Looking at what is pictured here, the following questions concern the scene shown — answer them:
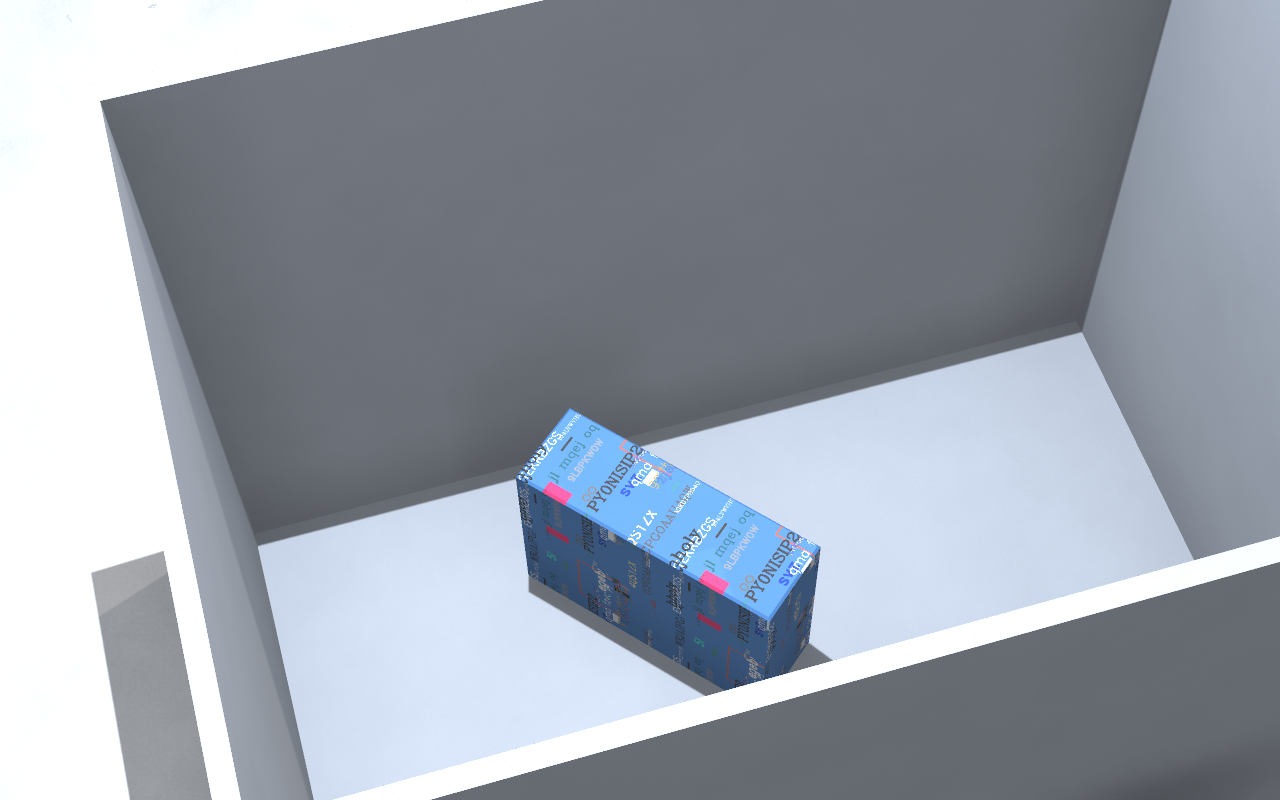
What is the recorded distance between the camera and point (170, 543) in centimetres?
43.5

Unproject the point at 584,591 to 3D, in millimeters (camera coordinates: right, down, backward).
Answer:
(-17, 60, -655)

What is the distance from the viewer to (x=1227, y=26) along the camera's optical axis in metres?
0.56

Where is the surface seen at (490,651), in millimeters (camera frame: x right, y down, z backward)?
(-47, 80, -659)

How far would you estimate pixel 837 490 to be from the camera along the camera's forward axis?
0.69 meters

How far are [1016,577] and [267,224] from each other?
0.27 m

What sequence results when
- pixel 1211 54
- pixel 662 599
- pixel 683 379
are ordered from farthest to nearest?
pixel 683 379 > pixel 662 599 > pixel 1211 54

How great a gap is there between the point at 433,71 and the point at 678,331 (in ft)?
0.52

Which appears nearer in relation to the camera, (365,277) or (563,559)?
(365,277)

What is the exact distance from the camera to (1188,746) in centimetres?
51.2

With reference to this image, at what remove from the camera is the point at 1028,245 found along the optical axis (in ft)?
2.21

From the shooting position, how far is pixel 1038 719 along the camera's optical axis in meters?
0.47

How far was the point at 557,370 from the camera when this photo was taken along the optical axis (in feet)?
2.15

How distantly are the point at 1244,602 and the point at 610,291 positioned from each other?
9.52 inches

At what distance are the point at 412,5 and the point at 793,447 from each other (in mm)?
246

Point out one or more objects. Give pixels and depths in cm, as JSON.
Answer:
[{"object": "box", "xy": [666, 555], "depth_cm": 60.3}]

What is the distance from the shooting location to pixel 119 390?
71.7 centimetres

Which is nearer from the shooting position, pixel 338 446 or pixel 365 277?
pixel 365 277
